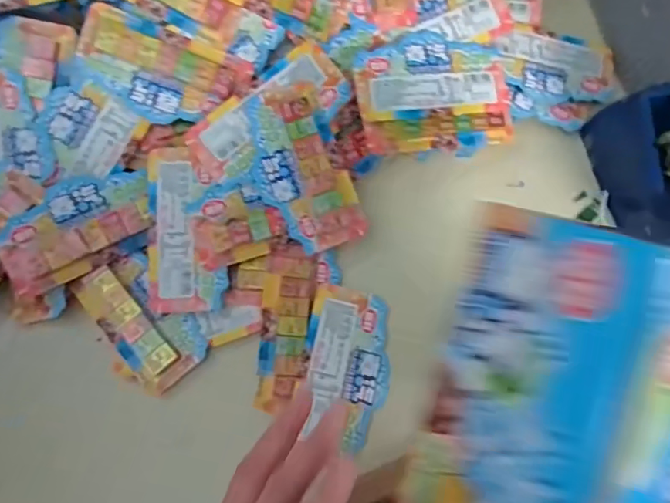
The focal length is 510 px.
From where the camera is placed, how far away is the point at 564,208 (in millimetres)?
491

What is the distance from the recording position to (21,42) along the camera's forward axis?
0.437m

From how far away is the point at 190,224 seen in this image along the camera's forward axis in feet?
1.454

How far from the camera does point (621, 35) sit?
492 mm

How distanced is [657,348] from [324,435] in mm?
147

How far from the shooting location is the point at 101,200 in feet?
1.481

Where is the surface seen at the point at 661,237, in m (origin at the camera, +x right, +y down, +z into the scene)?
(0.273, -0.011, 0.426)

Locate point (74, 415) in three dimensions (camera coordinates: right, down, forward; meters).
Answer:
(-0.235, 0.148, 0.460)

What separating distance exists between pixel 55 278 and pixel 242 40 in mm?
266

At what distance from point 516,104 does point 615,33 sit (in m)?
0.124

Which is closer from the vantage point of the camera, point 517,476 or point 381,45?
point 517,476

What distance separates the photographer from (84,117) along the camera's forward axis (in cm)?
44.3

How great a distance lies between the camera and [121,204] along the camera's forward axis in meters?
0.452

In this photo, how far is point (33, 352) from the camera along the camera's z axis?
18.10 inches

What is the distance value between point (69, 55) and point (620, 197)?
19.96 inches

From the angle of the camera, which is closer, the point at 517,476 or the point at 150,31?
the point at 517,476

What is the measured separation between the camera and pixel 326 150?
1.488ft

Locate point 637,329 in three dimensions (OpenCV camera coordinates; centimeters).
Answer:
(10.7, 2.8, 18.1)

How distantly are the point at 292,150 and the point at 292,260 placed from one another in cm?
9.7

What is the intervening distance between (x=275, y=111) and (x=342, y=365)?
229mm
